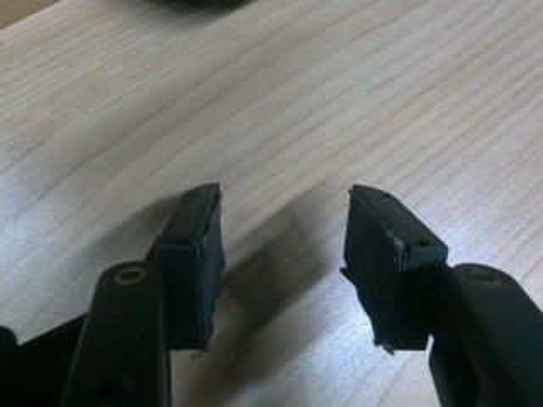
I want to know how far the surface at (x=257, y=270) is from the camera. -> ~0.114 metres
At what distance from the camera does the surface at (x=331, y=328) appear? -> ~0.115 metres
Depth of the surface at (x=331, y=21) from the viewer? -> ~0.139 metres
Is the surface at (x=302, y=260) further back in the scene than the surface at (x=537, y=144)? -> no
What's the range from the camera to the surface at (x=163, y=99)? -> ~0.121 metres
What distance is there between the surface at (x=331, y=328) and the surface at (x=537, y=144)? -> ~0.104 metres
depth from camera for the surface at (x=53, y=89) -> ~0.115 metres
